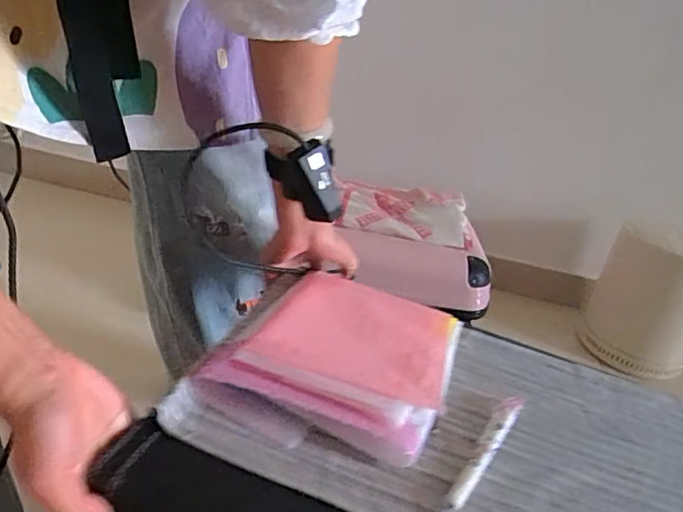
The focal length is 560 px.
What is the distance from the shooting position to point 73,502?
1.070 ft

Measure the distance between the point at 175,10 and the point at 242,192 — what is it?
0.625 ft

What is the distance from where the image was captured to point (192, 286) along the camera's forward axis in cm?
69.5

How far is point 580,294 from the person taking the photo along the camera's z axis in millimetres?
1317

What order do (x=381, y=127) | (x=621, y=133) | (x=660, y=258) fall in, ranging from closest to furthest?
(x=621, y=133) < (x=660, y=258) < (x=381, y=127)

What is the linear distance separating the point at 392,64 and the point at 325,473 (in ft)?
3.867

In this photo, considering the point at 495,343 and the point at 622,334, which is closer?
the point at 495,343

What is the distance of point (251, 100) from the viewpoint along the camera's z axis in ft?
1.833

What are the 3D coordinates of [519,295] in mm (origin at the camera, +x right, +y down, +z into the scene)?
(478, 106, 1486)

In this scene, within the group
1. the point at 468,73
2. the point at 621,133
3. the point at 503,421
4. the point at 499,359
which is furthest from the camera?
the point at 468,73

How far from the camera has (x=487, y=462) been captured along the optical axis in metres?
0.414

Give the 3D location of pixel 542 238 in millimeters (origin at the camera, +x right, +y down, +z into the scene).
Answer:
(514, -44, 1416)

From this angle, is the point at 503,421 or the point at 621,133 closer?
the point at 503,421

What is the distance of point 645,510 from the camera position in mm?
419

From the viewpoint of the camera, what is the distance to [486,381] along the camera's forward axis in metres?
0.518

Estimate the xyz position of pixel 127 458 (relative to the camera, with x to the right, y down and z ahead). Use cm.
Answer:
(-14.1, 13.3, 36.6)

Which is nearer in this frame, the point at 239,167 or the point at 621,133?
the point at 239,167

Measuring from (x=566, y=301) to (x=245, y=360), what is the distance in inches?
43.72

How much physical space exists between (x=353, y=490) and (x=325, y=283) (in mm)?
238

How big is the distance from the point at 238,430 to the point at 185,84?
0.320 metres

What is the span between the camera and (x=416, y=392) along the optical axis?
443mm

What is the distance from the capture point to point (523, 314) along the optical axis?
4.835 feet

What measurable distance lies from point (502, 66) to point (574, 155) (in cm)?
25.5
